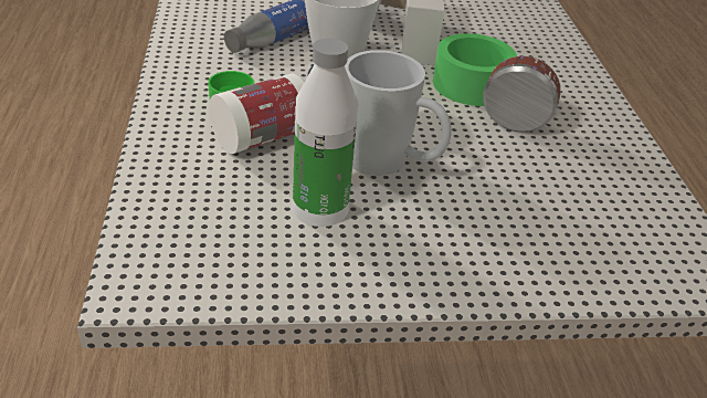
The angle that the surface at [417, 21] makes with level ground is 90°.
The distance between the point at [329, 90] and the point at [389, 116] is 0.117 metres.
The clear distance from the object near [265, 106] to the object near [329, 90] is 0.075 metres.
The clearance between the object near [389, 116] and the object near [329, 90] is 0.040 metres.
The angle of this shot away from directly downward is 51°.
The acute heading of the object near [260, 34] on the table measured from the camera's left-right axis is 48°.
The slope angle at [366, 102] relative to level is 89°.
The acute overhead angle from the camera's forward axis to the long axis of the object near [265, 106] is 51°.
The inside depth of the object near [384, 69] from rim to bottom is 0.103 metres.
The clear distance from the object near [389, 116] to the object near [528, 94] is 0.112 metres.
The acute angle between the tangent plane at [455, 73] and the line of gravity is 0°.
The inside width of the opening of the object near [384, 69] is 0.074 metres.
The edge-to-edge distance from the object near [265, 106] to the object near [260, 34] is 0.132 metres.
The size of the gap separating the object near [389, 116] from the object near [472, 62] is 0.125 metres.
